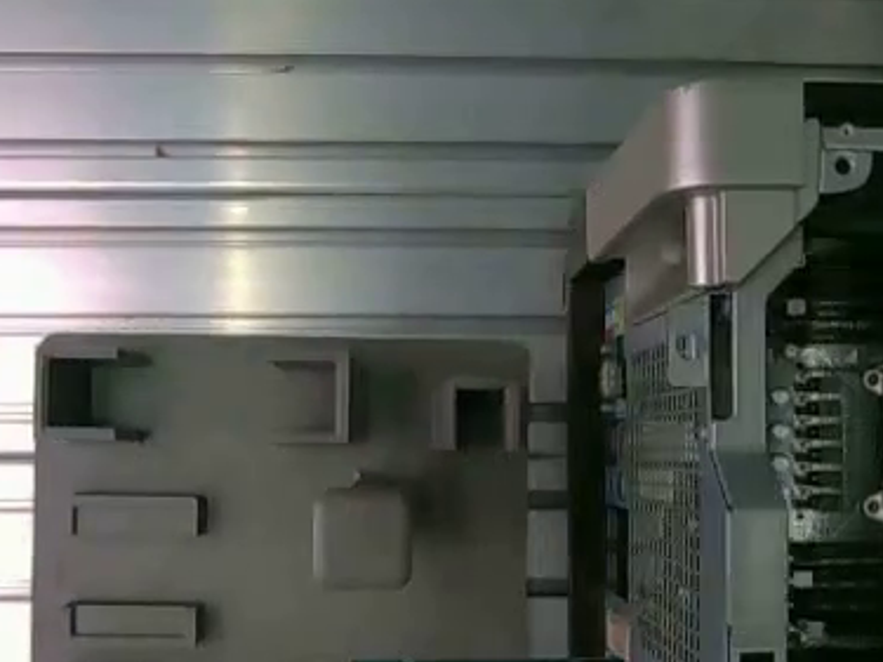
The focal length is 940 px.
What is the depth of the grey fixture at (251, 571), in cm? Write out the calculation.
Real size ≈ 21.8 cm
Endpoints: (35, 569), (529, 575)
Size in pixels = √((529 - 35)² + (575 - 569)²) = 494 px
Distance = focal length × real size / size in pixels = 940 × 21.8 / 494 = 41.5 cm
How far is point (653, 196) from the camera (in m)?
0.274
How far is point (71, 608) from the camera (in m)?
0.395
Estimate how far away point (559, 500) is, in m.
0.423
